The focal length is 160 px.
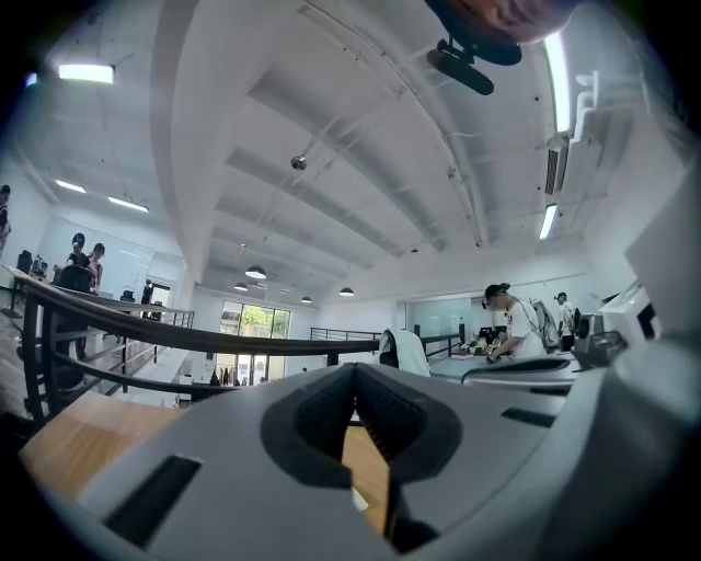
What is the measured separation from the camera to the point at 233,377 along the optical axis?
479.0 cm

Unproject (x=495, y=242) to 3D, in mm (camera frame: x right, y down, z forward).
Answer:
(3689, -1008, 3333)

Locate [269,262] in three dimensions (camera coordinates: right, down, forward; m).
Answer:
(-2.726, -0.684, 5.311)

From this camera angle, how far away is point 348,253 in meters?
5.31

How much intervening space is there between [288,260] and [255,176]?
3.02 metres

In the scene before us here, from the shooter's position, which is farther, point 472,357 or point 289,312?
point 289,312

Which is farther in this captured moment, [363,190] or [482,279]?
[482,279]

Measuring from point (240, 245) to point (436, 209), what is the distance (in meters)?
5.15

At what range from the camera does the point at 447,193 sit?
251.4 cm

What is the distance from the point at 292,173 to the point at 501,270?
502.7 centimetres

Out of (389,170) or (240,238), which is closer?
(389,170)

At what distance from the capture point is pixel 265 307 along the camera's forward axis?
5.63 meters

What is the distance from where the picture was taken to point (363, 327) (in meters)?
5.43

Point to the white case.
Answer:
(358,499)

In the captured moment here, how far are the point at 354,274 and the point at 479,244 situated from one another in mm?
4155

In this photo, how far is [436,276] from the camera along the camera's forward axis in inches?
171.38

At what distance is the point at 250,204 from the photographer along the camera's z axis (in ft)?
10.50

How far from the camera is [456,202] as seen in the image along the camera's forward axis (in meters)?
2.66
